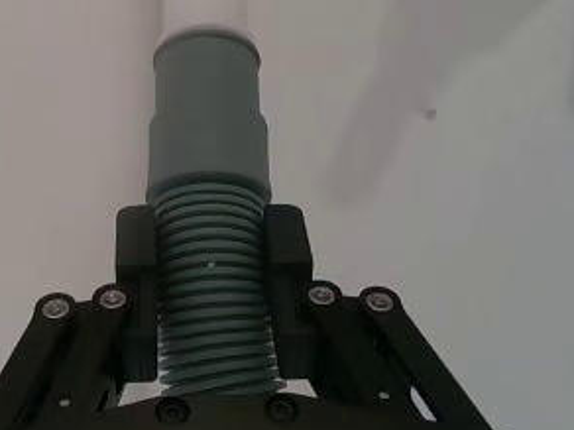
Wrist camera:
<question>Checking: how far is the spot at pixel (374, 134) from my camera right now?</question>
<answer>About 12.3 inches from the camera.</answer>
<question>Looking at this photo, is the spot at pixel (262, 285) farther from the camera than the spot at pixel (547, 421)? Return a boolean.</question>
<answer>False</answer>
<question>Find the distance between the spot at pixel (205, 138) and the spot at pixel (331, 301).</question>
<answer>I get 1.7 inches.</answer>
<question>Depth reading at the spot at pixel (205, 138)?</question>
<answer>6.5 inches, roughly.</answer>
<question>Where along the depth axis is the spot at pixel (201, 366), counting from the camera?</question>
<answer>The camera is 5.9 inches from the spot at pixel (201, 366).</answer>
<question>Where along the depth axis is the spot at pixel (331, 301), counting from the camera?</question>
<answer>I'd say 5.9 inches.</answer>
